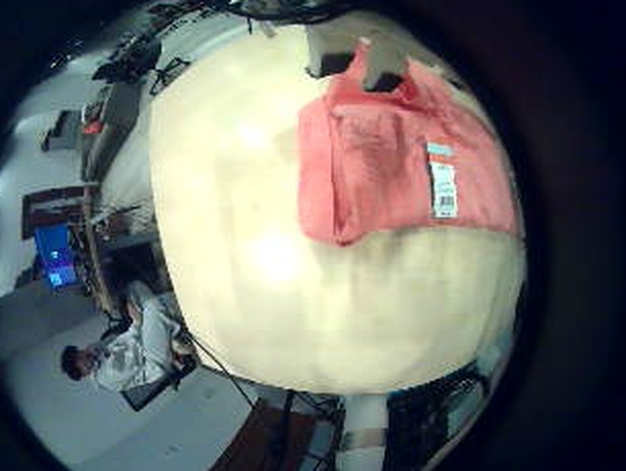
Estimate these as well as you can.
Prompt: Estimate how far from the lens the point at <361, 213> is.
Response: Roughly 13.0cm.

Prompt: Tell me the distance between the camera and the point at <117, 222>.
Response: Roughly 98.4cm.

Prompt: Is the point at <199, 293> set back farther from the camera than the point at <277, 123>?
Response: Yep.

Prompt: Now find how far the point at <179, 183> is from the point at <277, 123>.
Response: Roughly 20.3cm.

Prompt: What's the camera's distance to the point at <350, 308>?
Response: Roughly 20.3cm.

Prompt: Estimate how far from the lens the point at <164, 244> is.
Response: Roughly 22.1cm.

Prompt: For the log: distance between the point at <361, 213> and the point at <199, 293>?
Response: Roughly 29.9cm.

